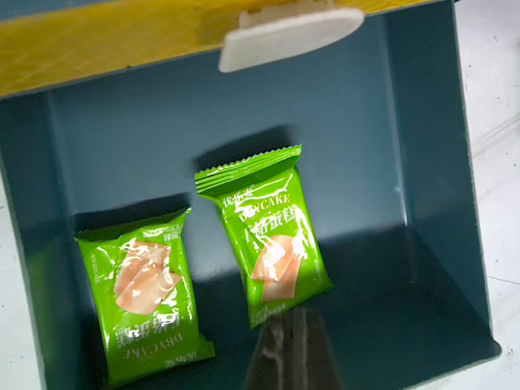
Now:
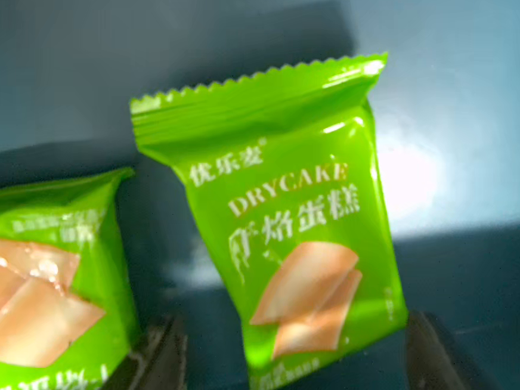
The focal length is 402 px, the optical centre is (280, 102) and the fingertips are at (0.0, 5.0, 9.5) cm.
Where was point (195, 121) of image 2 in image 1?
[223, 178]
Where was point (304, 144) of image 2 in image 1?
[270, 186]
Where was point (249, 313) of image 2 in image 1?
[250, 273]
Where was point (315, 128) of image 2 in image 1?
[274, 179]
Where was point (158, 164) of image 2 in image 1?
[205, 201]
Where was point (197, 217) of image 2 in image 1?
[227, 223]
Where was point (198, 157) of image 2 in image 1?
[226, 194]
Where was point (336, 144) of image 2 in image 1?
[283, 185]
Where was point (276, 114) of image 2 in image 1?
[257, 172]
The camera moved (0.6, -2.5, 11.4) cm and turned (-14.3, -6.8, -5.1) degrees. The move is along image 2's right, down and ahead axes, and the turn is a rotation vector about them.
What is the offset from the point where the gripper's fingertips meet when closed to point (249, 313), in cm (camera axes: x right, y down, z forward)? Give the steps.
Same point in image 1: (250, 273)
Lens distortion: small
Without the rotation = (250, 273) rotated by (14.3, 6.8, 5.1) degrees = (289, 162)
Disparity in y = 162 - 313 = -151 px
Pixels from centre = 162 - 102 = 60 px
Depth = (focal length * move down - pixels from centre * move ahead) / disparity = (402 * (-2.5) - 60 * 11.4) / (-151) = (-1005 - 684) / (-151) = -1689 / (-151) = 11.2 cm
Right of the camera ≈ -0.9 cm
Down from the camera ≈ 5.5 cm
Offset = (right, down, depth) - fingertips = (-0.9, 5.5, 11.2) - (0.0, 5.0, 9.5) = (-0.9, 0.5, 1.7) cm
Between the fingers? maybe
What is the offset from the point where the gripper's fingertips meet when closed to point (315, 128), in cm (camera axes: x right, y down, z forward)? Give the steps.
Same point in image 1: (274, 179)
Lens distortion: small, but non-square pixels can throw off triangulation
Depth ≈ 10.5 cm
Right of the camera = (x - centre x) * depth / focal length = (315 - 280) * 10.5 / 402 = 0.9 cm
Down from the camera = (y - centre y) * depth / focal length = (128 - 102) * 10.5 / 402 = 0.7 cm
Offset = (right, down, depth) - fingertips = (0.9, 0.7, 10.5) - (0.0, 5.0, 9.5) = (0.9, -4.3, 1.0) cm
Between the fingers? no
